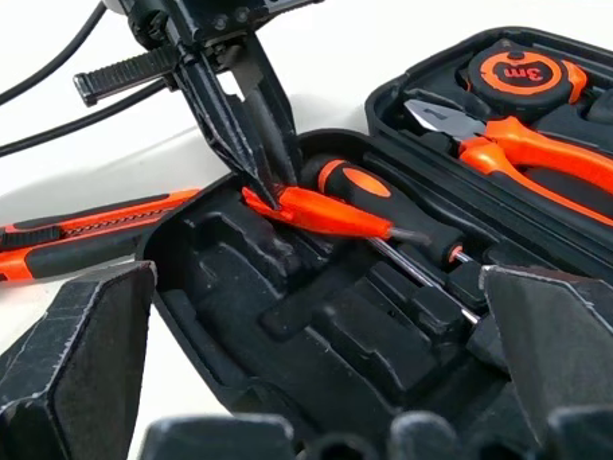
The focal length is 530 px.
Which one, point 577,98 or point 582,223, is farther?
point 577,98

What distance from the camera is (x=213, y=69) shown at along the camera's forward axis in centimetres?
24.6

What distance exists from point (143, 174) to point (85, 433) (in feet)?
0.894

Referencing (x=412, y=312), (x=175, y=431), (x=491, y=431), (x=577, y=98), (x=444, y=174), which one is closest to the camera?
(x=175, y=431)

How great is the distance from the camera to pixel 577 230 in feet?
0.739

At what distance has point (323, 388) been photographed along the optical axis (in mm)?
200

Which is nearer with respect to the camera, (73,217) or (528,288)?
(528,288)

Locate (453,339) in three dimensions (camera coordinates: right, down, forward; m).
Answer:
(0.055, 0.041, 0.204)

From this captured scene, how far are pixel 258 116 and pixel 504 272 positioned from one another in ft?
0.589

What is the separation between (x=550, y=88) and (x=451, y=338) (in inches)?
6.61

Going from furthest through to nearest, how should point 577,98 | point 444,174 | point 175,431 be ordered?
point 577,98 → point 444,174 → point 175,431

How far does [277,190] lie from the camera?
0.247m

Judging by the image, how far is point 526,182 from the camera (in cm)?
25.0

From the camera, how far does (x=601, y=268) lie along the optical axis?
21.1 cm

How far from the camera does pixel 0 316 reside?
25.5cm

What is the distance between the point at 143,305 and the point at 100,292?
21mm

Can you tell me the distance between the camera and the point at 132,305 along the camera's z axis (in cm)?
8.7

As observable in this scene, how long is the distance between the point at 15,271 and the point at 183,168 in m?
0.109

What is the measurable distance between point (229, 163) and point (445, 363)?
129 mm

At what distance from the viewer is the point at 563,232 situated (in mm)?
226

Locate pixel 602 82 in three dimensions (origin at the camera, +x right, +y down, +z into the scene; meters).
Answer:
(0.162, -0.080, 0.305)

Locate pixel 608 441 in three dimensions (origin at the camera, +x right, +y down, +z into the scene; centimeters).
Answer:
(2.7, 1.9, 4.9)

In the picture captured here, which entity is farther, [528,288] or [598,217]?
[598,217]
